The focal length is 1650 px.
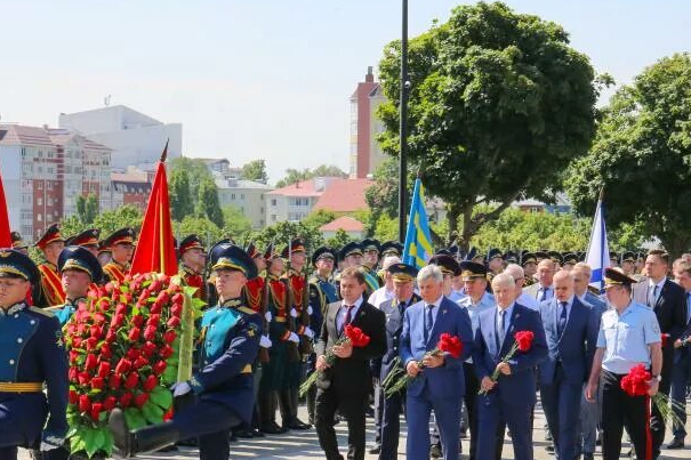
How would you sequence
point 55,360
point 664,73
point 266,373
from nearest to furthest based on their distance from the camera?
point 55,360, point 266,373, point 664,73

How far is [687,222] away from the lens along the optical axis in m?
54.8

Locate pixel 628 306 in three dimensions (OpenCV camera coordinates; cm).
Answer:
(254, 68, 1465)

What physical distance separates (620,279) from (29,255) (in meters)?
6.10

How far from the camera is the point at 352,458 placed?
14.0 metres

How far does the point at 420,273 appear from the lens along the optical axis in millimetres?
13714

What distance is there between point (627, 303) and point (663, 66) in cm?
4564

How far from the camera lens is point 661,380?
17.8 metres

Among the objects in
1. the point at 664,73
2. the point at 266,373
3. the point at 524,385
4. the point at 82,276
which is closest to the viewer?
the point at 82,276

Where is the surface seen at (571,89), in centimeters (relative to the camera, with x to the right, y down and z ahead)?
(662, -412, 4825)

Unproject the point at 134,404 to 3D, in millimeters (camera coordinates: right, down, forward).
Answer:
(-1282, 1063, 10087)

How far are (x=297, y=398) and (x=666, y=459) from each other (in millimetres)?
4730

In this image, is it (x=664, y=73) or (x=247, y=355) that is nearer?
(x=247, y=355)

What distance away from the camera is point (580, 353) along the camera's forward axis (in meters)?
15.0

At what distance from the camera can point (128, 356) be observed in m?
10.1

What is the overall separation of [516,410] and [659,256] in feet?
14.1

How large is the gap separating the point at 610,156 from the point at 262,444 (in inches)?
1537

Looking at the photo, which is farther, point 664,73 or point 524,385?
point 664,73

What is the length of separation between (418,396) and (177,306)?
3774mm

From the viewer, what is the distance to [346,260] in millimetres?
18950

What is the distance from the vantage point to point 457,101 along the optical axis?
153 feet

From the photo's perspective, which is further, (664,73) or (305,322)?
(664,73)

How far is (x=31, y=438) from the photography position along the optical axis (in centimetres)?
968
